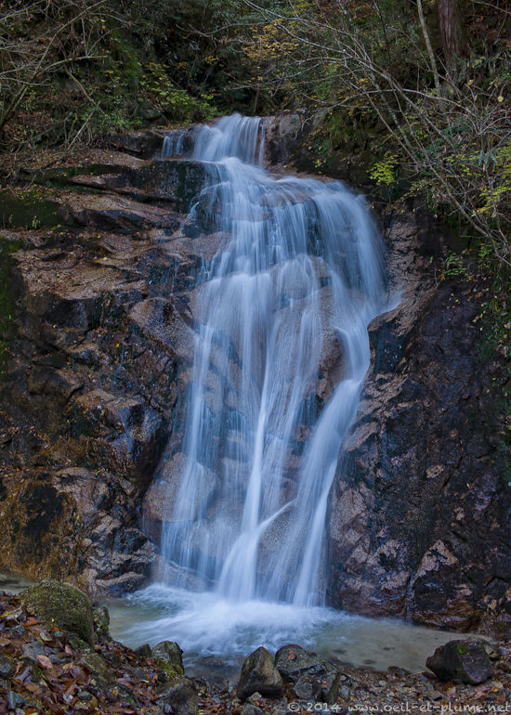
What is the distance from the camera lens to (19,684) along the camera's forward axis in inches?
106

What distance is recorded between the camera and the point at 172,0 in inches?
549

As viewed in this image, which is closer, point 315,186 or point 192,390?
point 192,390

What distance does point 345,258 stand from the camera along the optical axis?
8.63m

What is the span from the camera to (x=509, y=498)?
18.1 ft

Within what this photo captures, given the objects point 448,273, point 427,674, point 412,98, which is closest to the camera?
point 427,674

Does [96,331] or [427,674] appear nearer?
[427,674]

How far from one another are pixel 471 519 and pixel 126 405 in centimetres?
447

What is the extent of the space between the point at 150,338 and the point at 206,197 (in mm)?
3123

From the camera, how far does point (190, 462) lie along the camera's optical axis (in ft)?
23.4

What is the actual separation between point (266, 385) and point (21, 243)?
14.7ft

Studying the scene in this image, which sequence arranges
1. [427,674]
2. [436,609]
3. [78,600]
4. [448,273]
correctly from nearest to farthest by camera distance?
1. [78,600]
2. [427,674]
3. [436,609]
4. [448,273]

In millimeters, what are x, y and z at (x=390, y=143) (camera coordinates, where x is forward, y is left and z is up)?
(9125, -2358, 3735)

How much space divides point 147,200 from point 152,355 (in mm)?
3332

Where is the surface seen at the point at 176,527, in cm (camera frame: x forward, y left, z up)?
(677, 102, -221)

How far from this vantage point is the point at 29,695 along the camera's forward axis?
2.66 m

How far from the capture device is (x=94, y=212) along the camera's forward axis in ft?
28.2

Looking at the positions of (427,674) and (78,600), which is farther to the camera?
(427,674)

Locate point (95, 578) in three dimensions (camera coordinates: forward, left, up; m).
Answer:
(6.26, 1.92, -2.64)

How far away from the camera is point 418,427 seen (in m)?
6.26

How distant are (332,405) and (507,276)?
2705 millimetres

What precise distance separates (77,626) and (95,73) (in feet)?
40.4

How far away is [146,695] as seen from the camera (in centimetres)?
345
